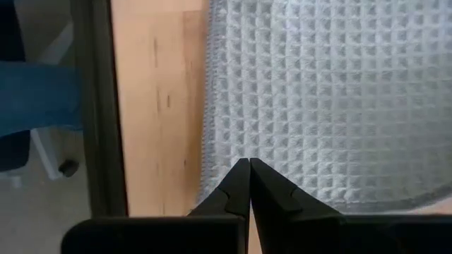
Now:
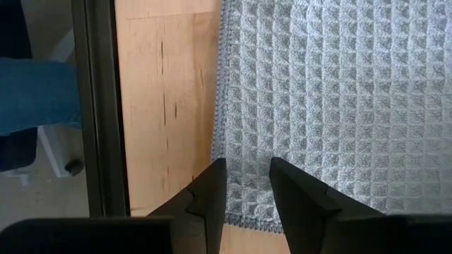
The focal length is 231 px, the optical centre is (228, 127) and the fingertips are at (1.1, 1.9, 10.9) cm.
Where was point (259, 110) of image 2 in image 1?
[245, 98]
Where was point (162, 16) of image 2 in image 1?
[155, 14]
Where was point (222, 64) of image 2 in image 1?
[211, 57]
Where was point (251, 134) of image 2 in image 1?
[238, 120]
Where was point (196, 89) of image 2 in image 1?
[187, 80]
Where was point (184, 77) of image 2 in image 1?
[176, 68]
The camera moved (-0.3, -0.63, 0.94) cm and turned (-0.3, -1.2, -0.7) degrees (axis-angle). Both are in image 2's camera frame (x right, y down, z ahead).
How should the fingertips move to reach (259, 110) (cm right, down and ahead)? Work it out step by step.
In image 1: (245, 98)
Lens distortion: small
Without the rotation = (245, 98) rotated by (0.3, 1.2, 0.7) degrees = (250, 97)
Shift in y = 97 − 110 = -13 px
Pixels from centre = 97 − 127 = -30 px
Depth = (focal length × move down − pixels from centre × move ahead) / shift = (231 × (-0.63) − (-30) × 0.94) / (-13) = (-145.53 − (-28.2)) / (-13) = -117.33 / (-13) = 9.0 cm
Right of the camera = (x − centre x) × depth / focal length = (259 − 228) × 9.0 / 231 = 1.2 cm
Down from the camera = (y − centre y) × depth / focal length = (110 − 127) × 9.0 / 231 = -0.7 cm
Offset = (right, down, depth) − fingertips = (1.2, -0.7, 9.0) − (1.1, 1.9, 10.9) = (0.1, -2.6, -1.9) cm
Between the fingers? no
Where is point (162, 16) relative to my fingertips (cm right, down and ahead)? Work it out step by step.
In image 1: (155, 14)
Lens distortion: small
Without the rotation = (155, 14) rotated by (0.3, 1.2, 0.7) degrees = (161, 12)
Shift in y = 12 − 16 = -4 px, too small to triangulate
Estimated depth ≈ 9.9 cm
Right of the camera = (x − centre x) × depth / focal length = (162 − 228) × 9.9 / 231 = -2.8 cm
Down from the camera = (y − centre y) × depth / focal length = (16 − 127) × 9.9 / 231 = -4.8 cm
Offset = (right, down, depth) − fingertips = (-2.8, -4.8, 9.9) − (1.1, 1.9, 10.9) = (-3.9, -6.7, -1.0) cm
Between the fingers? no
